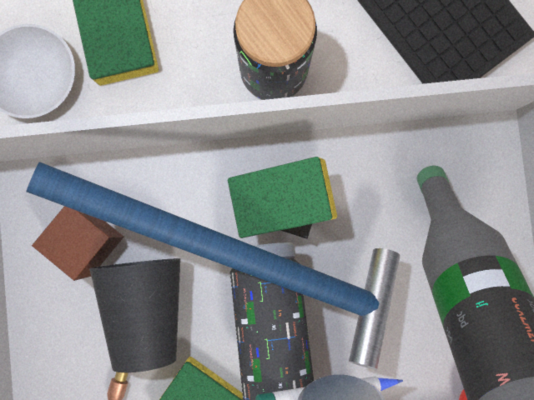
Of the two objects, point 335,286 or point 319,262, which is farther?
point 319,262

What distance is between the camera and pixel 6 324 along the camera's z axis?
584 mm

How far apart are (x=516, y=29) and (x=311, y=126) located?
25.0cm

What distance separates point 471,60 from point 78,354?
21.00 inches

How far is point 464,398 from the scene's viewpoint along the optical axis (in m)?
0.548

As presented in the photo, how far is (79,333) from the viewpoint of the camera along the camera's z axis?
587 millimetres

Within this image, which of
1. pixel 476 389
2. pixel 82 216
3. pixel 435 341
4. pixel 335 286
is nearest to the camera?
pixel 476 389

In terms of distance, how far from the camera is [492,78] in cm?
48.3

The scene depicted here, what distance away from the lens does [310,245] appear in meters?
0.592

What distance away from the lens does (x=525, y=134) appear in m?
0.585

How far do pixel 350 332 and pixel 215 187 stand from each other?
21.5 centimetres

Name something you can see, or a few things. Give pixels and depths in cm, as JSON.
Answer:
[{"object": "hammer", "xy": [236, 254], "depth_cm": 45.1}, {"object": "cup", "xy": [139, 312], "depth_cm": 50.6}]

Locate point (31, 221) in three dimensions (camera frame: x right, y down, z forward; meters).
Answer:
(-0.259, 0.023, 0.594)

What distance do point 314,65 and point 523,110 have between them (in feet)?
0.759

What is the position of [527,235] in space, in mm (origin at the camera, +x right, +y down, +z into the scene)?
(285, 39, 592)

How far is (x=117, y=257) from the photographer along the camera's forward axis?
23.28 inches

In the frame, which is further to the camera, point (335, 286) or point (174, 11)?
point (174, 11)

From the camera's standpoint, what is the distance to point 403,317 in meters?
0.587
